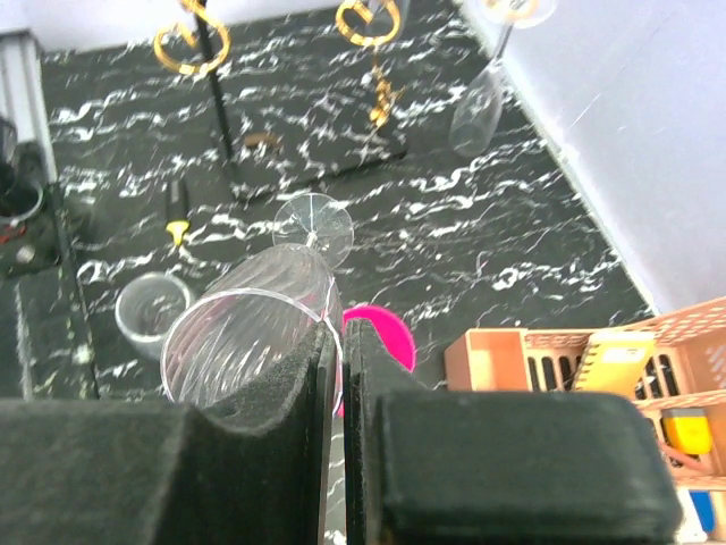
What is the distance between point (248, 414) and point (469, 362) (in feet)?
1.400

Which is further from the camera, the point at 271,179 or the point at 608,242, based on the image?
the point at 608,242

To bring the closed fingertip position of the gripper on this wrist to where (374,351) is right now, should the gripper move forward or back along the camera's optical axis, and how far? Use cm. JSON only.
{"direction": "back", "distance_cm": 4.1}

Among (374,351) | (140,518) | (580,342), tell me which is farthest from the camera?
(580,342)

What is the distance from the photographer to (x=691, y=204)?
55.4cm

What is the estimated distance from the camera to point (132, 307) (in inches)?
14.74

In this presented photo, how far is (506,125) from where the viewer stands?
0.716 m

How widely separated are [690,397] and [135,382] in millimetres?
594

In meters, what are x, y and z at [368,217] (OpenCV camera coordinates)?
(0.006, -0.082, 0.622)

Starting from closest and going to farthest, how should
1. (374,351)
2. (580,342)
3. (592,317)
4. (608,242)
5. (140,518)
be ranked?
(140,518)
(374,351)
(580,342)
(592,317)
(608,242)

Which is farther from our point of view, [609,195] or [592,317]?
[609,195]

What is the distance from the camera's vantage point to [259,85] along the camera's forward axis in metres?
0.691

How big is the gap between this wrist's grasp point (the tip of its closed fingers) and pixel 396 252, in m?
0.463

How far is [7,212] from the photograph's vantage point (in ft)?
1.772

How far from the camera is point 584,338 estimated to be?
531 millimetres

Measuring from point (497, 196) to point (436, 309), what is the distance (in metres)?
0.206

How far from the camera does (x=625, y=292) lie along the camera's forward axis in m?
0.622

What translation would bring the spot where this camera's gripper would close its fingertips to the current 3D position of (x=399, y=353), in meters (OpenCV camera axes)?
(0.040, 0.052, 0.251)

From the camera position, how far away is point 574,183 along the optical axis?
2.253 feet

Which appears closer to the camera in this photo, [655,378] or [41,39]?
[655,378]

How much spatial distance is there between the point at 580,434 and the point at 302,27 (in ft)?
2.769

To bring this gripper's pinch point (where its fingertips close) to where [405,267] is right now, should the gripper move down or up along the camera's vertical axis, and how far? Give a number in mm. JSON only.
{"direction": "up", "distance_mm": 29}

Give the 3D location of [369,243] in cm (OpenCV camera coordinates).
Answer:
(0.7, -4.5, 60.8)

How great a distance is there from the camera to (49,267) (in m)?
0.548

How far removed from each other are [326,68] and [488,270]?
416 millimetres

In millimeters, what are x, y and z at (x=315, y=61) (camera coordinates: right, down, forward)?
(-78, -349, 723)

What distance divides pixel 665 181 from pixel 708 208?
0.063 metres
